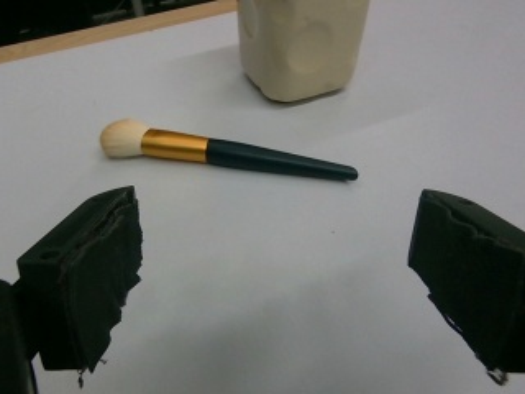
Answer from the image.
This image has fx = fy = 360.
What would you say the width of the gold ferrule located at (166,143) is, in inches?
=> 0.8 inches
How long is the gold ferrule located at (166,143), in inches?
=> 1.8 inches
Give me the depth of the gold ferrule located at (166,143). (Unit: inches)
=> 9.6 inches
